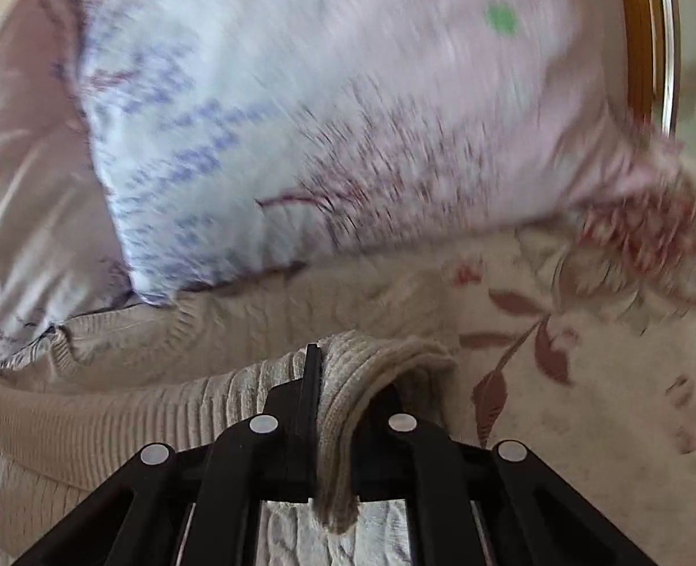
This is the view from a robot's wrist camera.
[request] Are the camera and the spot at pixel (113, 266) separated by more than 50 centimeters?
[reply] no
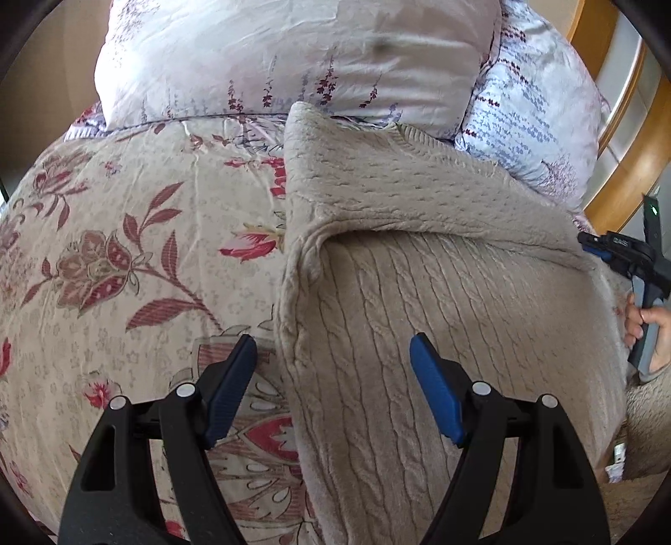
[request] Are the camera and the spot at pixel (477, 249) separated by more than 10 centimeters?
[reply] yes
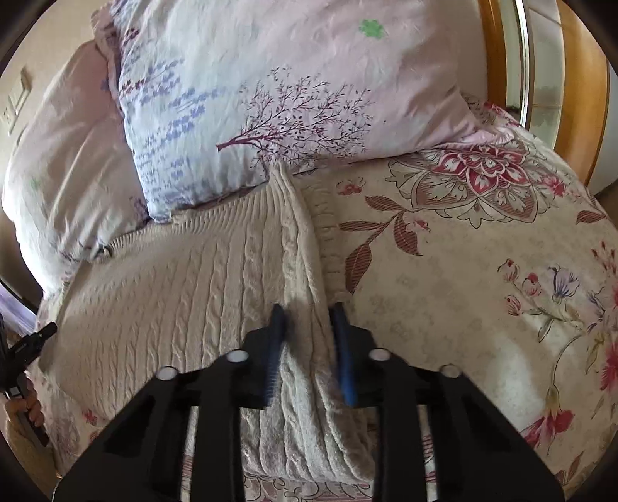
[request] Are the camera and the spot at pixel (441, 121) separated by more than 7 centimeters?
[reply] yes
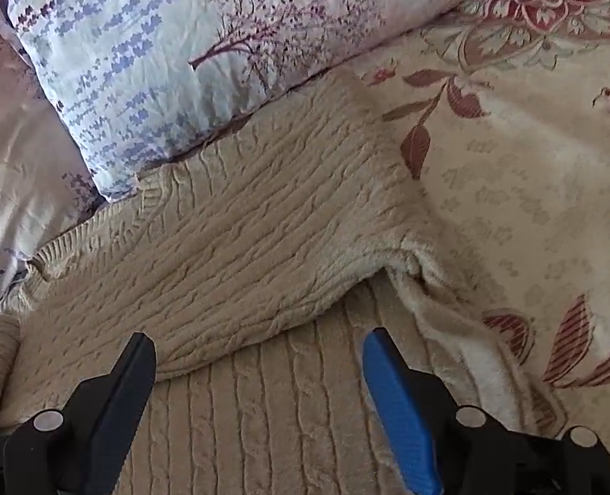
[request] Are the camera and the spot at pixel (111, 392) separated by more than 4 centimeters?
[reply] yes
